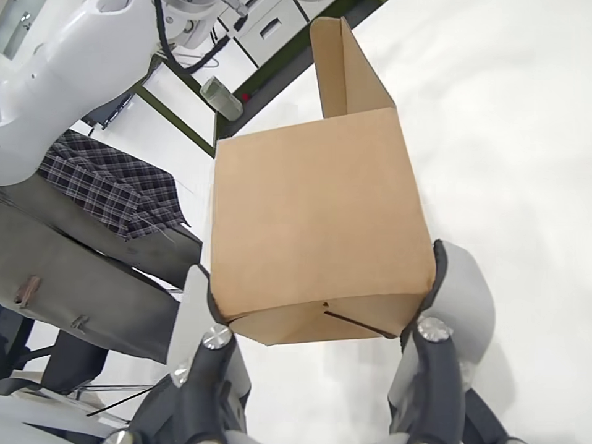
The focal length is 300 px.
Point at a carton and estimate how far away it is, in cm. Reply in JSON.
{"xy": [316, 226], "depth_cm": 9.6}
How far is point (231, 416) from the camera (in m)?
0.072
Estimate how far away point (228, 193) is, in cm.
10.6
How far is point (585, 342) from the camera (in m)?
0.135
